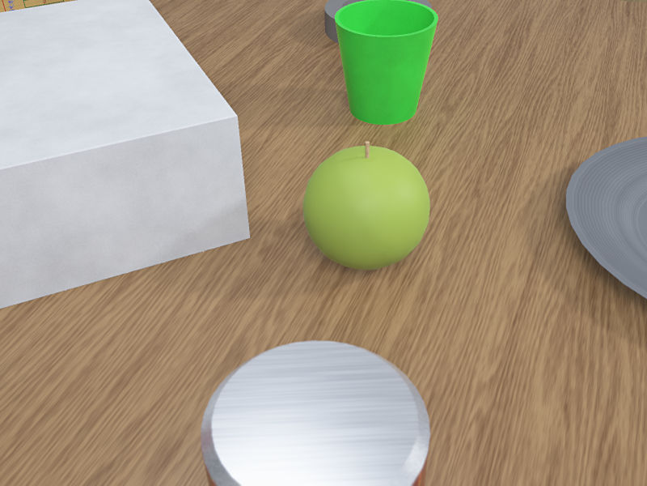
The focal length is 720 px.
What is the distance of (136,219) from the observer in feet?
1.444

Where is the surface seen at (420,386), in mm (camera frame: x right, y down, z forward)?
(52, 76, 382)

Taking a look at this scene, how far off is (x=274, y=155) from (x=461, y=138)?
0.500ft

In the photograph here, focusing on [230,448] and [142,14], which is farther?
[142,14]

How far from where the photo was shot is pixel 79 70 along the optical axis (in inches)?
19.00

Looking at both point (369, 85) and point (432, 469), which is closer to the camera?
point (432, 469)

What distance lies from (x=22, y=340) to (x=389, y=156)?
23.9 cm

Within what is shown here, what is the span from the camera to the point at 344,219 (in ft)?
1.357

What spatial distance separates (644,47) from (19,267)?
61.7 centimetres

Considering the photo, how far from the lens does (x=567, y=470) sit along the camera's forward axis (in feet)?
1.117

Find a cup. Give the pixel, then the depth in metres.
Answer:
(384,60), 0.561 metres

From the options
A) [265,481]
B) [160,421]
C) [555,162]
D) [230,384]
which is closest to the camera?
[265,481]

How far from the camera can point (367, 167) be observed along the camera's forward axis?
42.0 centimetres

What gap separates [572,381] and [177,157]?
25.6 centimetres

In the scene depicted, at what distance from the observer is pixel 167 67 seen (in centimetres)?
48.3

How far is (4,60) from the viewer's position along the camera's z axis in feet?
1.633

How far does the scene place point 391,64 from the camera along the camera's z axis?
56.3cm

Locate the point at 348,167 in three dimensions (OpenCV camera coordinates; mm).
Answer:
(15, -44, 422)
